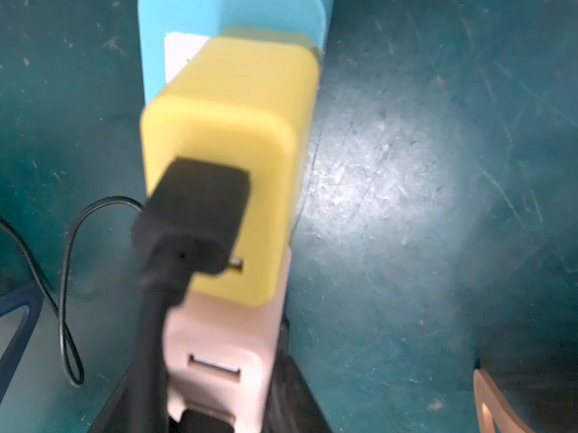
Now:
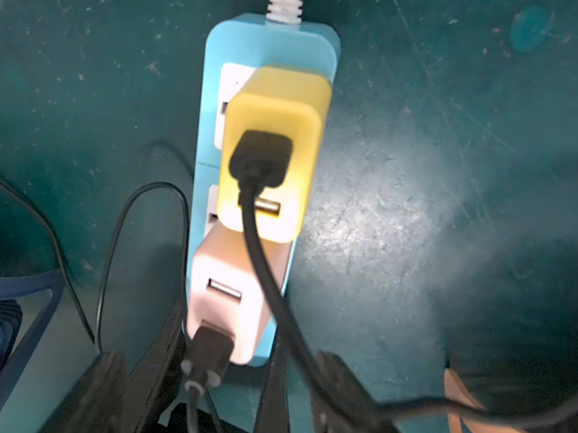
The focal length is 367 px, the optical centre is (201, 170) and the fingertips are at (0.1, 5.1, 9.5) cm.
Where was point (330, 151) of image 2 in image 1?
[341, 137]
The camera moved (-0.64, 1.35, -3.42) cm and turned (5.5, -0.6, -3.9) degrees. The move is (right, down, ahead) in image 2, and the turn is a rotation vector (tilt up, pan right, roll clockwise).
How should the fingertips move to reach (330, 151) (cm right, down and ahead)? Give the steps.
Match in image 1: (341, 137)
Lens distortion: small
With the camera's turn undone = (341, 137) rotated by (-5.5, 0.6, 3.9) degrees = (346, 182)
Parallax in y = 182 - 151 = 31 px
Pixels from centre = 182 - 170 = 12 px
Depth = (focal length * move down - pixels from centre * move ahead) / parallax = (367 * 1.35 - 12 * (-3.42)) / 31 = (495.45 - (-41.04)) / 31 = 536.49 / 31 = 17.3 cm
Right of the camera = (x - centre x) * depth / focal length = (330 - 201) * 17.3 / 367 = 6.1 cm
Down from the camera = (y - centre y) * depth / focal length = (151 - 170) * 17.3 / 367 = -0.9 cm
From the fingertips = (right, down, depth) - fingertips = (6.1, -0.9, 17.3) - (0.1, 5.1, 9.5) = (6.0, -6.0, 7.8) cm
Is that point where the fingertips would close? no
